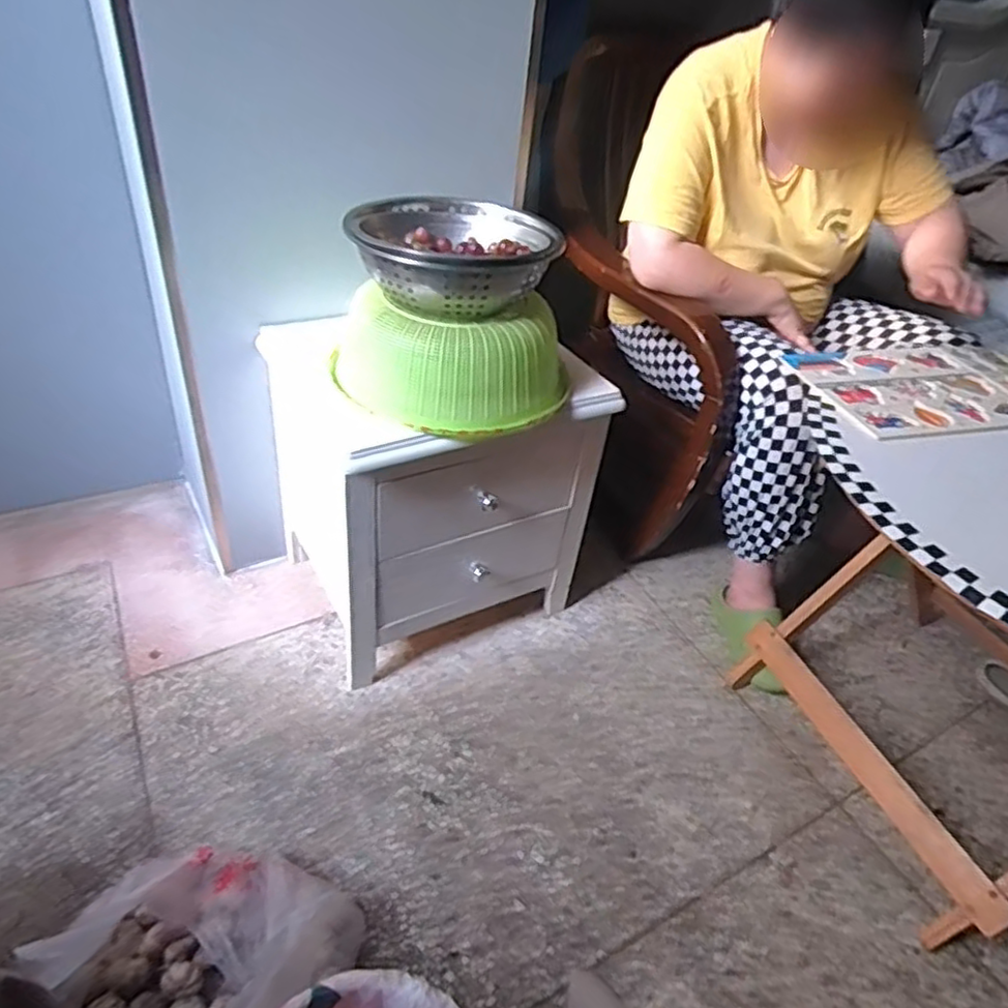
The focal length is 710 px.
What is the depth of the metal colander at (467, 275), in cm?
96.2
